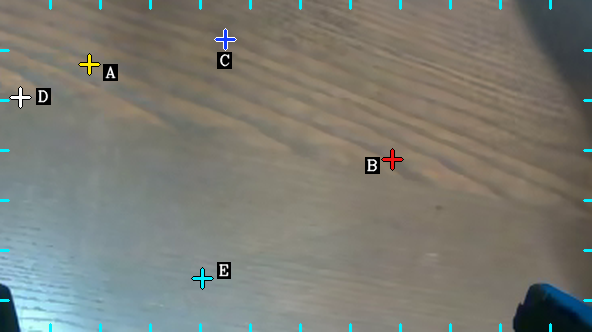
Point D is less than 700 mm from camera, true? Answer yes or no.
yes

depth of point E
353 mm

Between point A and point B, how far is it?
227 mm

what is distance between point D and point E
166 mm

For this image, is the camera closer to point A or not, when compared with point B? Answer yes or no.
yes

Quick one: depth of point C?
356 mm

